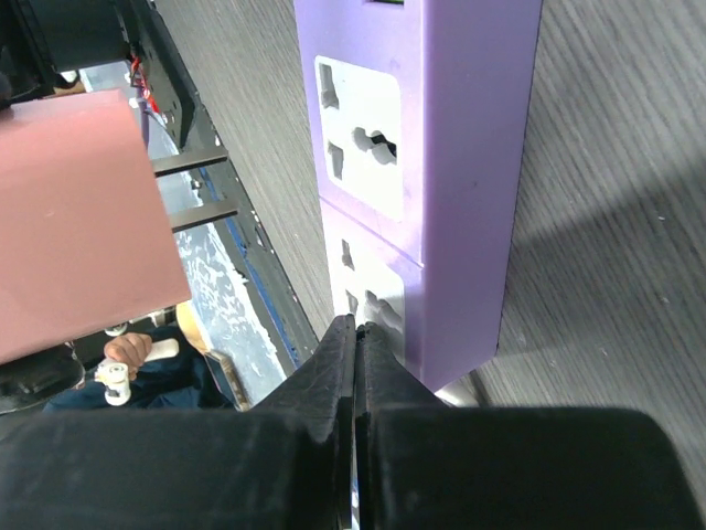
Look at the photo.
### Tell me the distance from the viewpoint to point (241, 284). Report lengths in inches. Tell me briefly.
Estimated at 15.7 inches.

### what depth is point (158, 210) at
Report lengths in inches. Tell me briefly.
Close to 3.3 inches.

### Which object has the greater depth, point (395, 86) or point (470, 346)? Tell me briefly.
Point (470, 346).

